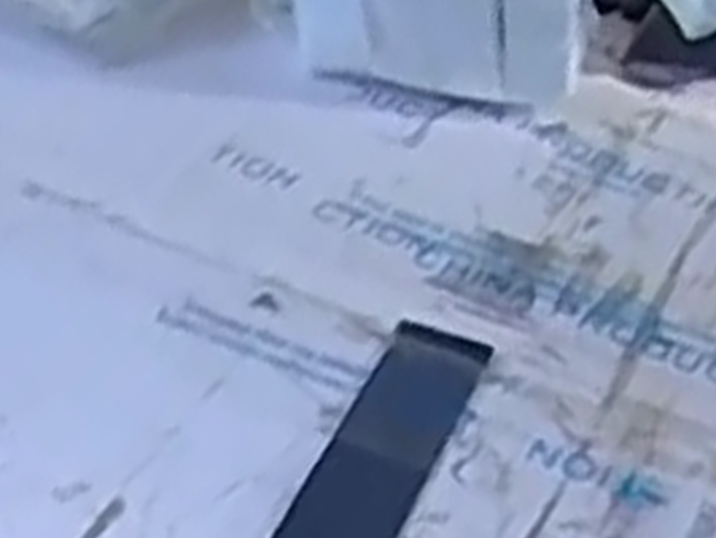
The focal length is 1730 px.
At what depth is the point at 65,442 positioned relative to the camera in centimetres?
61.7

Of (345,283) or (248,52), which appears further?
(248,52)

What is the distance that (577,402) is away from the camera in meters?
0.644

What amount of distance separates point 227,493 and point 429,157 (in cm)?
20.6

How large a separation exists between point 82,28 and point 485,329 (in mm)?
243

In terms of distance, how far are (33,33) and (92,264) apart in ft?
0.483

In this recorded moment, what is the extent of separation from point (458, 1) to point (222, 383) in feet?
0.708

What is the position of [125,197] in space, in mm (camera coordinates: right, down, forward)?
(-98, -30, 724)

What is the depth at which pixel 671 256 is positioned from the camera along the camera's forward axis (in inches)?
28.30

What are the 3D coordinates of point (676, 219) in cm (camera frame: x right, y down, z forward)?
(13.7, -2.1, 74.3)

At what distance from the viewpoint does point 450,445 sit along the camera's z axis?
0.623 meters

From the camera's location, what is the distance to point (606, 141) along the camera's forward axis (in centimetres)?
78.2

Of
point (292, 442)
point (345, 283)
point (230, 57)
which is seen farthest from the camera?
point (230, 57)

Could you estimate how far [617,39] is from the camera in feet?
2.699

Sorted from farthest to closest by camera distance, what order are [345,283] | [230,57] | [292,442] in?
[230,57] → [345,283] → [292,442]

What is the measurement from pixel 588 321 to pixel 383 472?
0.116 m

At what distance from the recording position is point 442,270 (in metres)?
0.698

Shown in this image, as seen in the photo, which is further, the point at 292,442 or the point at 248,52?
the point at 248,52

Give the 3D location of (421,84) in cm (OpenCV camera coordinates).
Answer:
(2.8, -8.3, 77.1)

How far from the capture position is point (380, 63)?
2.531 feet

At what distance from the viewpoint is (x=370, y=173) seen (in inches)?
29.21

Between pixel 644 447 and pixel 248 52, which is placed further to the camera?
pixel 248 52

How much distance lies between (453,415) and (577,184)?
0.154m
